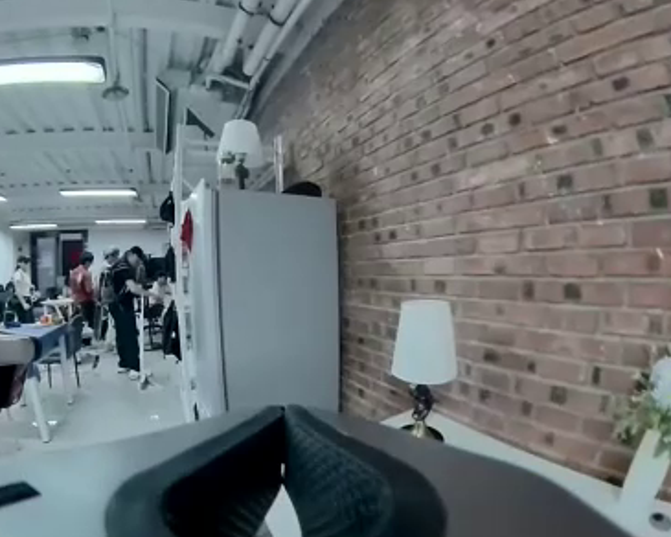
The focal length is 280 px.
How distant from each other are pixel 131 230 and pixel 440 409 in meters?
4.226

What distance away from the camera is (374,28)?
94.8 cm

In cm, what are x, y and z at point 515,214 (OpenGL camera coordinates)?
(44.7, 13.1, -64.3)

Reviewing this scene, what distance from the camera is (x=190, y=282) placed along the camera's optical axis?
1.100m

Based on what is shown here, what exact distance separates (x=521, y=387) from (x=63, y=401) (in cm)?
329.9

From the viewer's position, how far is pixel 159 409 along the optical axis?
6.193 ft

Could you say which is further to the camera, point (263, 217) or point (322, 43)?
point (322, 43)

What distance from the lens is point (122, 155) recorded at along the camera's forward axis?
278.3 centimetres

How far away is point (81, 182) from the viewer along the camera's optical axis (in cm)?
311.7

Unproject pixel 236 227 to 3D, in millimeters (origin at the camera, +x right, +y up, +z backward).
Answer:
(-333, 142, -889)

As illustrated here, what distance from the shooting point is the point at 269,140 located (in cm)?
188.0

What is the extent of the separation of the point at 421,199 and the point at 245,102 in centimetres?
171.2

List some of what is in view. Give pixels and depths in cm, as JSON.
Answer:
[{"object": "lamp", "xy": [423, 346], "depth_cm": 61.5}]

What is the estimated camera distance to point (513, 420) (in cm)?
63.1

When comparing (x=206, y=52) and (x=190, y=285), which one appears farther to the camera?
(x=206, y=52)

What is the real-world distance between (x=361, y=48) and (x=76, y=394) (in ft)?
11.599

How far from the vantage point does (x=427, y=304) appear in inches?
25.12

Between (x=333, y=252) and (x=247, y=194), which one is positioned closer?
(x=247, y=194)
